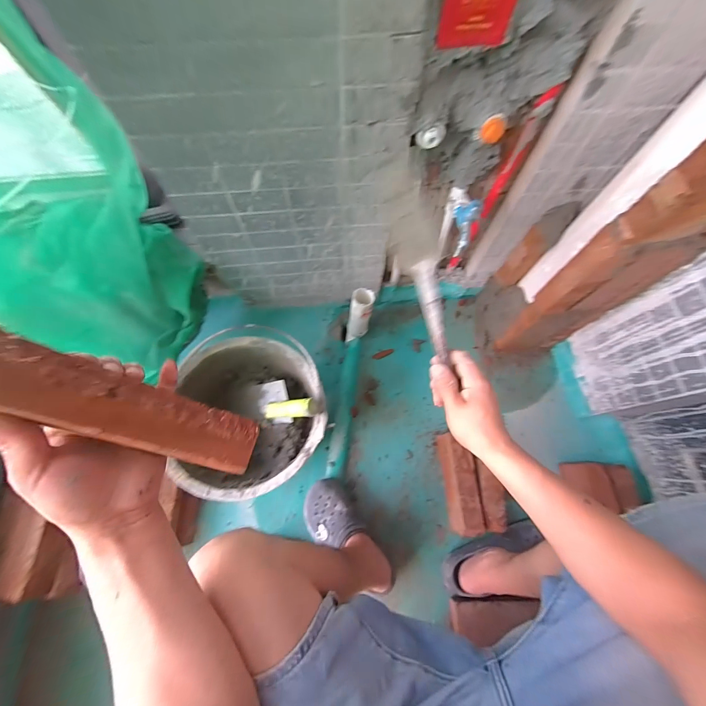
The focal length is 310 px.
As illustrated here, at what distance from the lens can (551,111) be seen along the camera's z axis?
49.2cm

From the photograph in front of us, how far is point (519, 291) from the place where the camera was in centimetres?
82.3

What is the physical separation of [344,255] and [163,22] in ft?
1.48

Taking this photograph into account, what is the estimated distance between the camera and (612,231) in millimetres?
493

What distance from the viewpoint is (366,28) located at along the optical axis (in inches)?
13.74

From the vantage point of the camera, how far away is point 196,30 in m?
0.34

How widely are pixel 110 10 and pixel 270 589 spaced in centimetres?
60.8

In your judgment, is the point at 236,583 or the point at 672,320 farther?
the point at 672,320

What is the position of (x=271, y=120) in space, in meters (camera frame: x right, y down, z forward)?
(-0.113, -0.322, 0.431)

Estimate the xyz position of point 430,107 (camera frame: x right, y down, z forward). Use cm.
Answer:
(11.1, -35.1, 44.6)

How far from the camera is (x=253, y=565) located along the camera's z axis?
32.3 centimetres

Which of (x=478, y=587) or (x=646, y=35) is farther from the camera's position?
(x=478, y=587)

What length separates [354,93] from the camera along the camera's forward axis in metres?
0.41

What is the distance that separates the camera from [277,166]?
0.50 meters

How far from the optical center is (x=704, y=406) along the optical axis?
23.77 inches

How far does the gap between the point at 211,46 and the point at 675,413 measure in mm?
1017

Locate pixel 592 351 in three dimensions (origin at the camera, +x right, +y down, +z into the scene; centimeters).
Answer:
(59.4, -0.4, 77.3)

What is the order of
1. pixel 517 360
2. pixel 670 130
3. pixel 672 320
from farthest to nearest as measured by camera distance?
pixel 517 360, pixel 672 320, pixel 670 130

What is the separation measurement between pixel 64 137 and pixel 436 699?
1.40m

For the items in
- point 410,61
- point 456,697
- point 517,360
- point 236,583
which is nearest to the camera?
point 236,583

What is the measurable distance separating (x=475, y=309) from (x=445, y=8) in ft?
2.33

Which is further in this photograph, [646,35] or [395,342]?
[395,342]

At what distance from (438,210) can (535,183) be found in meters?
0.18
